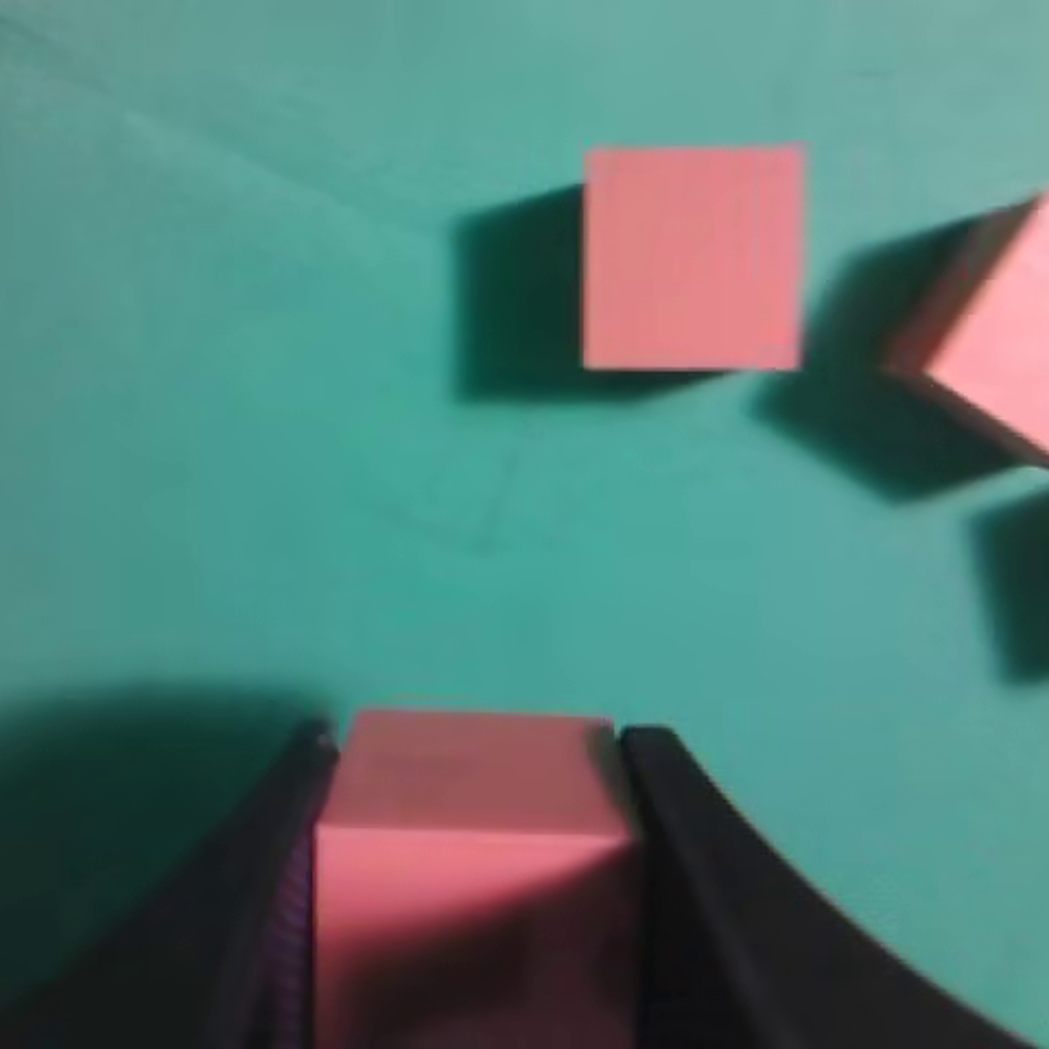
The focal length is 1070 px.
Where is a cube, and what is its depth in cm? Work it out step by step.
Position in the image: (693, 230)
Opposite edges: (693, 149), (693, 370)
Apparent size = 370 - 149 = 221 px
True size ≈ 3.1 cm
Depth = focal length × true size / apparent size = 1070 × 3.1 / 221 = 15.0 cm
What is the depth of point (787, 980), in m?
0.072
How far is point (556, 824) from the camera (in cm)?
9.8
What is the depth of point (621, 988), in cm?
9.8
